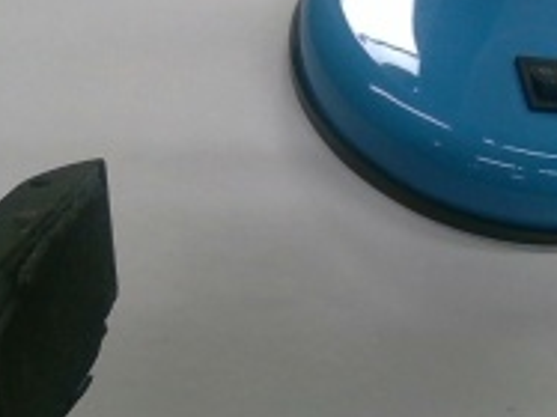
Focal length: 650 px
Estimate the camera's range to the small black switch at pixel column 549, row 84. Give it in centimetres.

17.8

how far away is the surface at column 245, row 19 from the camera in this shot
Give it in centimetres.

22.1

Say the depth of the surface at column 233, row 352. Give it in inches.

6.0

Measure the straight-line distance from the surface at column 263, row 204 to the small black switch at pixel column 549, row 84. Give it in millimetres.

87

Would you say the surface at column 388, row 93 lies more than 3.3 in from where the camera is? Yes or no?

Yes.

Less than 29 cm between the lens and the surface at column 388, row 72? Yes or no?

Yes.

